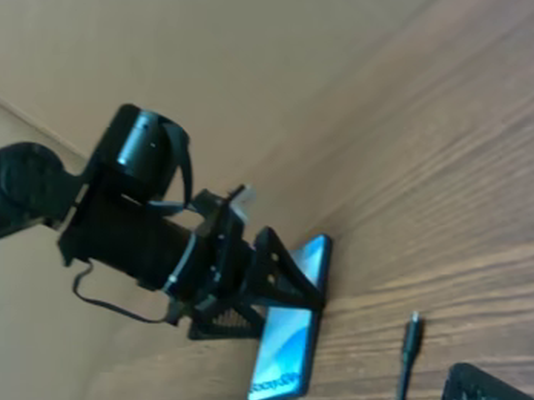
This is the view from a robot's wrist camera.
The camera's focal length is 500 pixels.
The phone at (284, 362) is located 340mm from the end effector's fingertips.
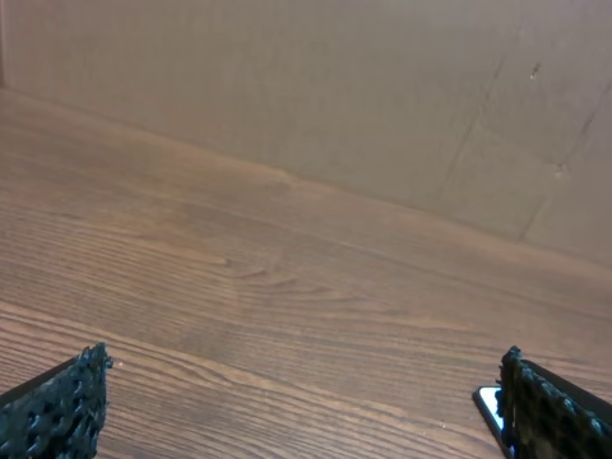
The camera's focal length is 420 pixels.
The phone at (486, 394) is located 295mm from the end effector's fingertips.
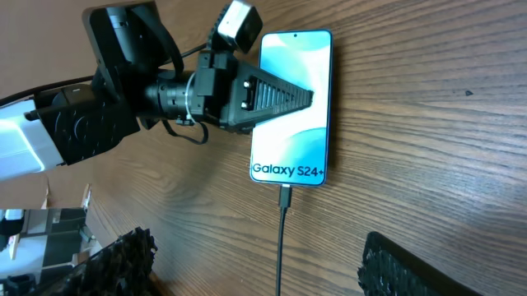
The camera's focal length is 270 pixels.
The phone at (291, 136) is located 174mm from the end effector's fingertips.
